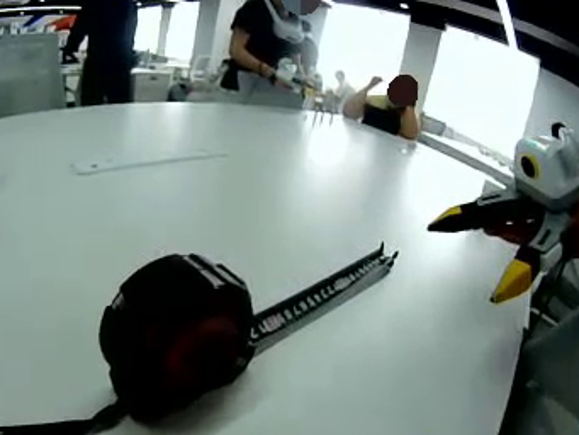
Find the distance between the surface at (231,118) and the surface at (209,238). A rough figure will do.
0.83 m

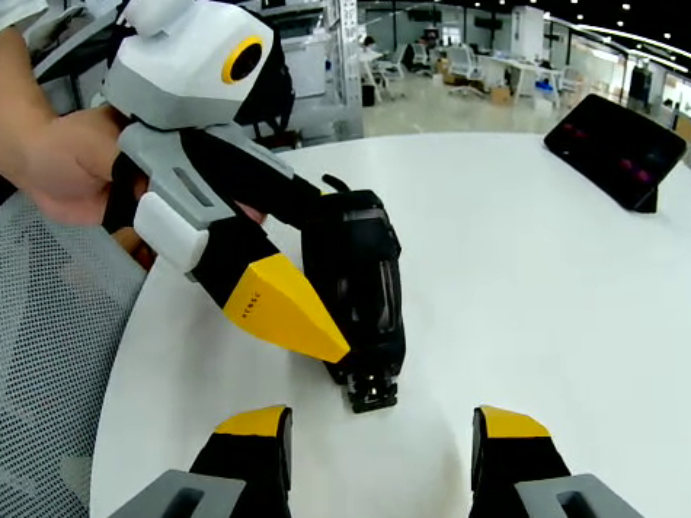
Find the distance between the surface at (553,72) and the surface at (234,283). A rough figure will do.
4.87 m

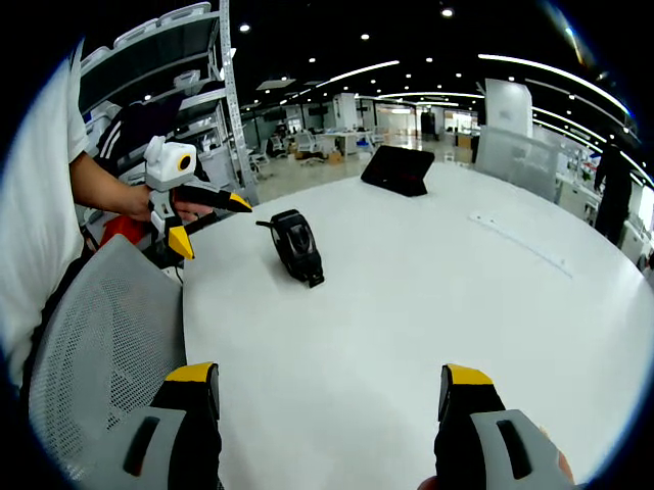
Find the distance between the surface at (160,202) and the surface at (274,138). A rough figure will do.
5.63 m

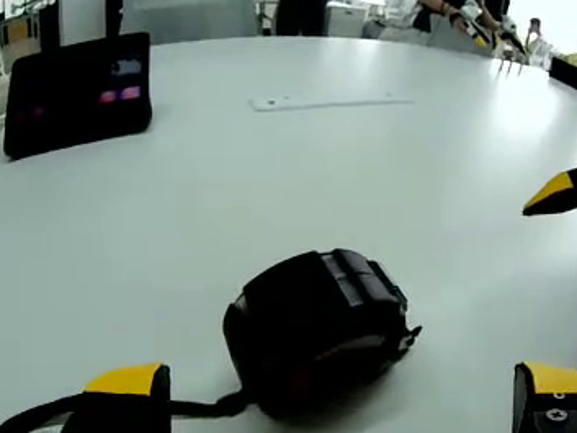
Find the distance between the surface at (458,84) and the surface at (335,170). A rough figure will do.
0.63 m

